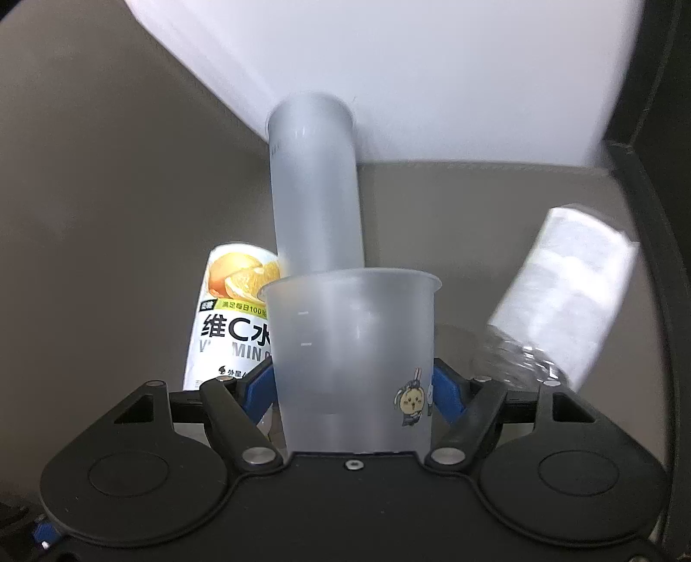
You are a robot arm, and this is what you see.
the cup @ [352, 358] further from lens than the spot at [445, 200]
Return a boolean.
false
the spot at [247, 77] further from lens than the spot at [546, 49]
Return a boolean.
true
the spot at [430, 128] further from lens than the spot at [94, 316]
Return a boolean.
true
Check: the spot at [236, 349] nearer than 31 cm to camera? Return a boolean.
true
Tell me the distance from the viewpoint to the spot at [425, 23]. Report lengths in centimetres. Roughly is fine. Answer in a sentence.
The spot at [425, 23] lies at roughly 18 cm from the camera.
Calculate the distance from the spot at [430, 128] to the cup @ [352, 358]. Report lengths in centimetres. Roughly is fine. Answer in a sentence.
The spot at [430, 128] and the cup @ [352, 358] sit about 25 cm from each other.
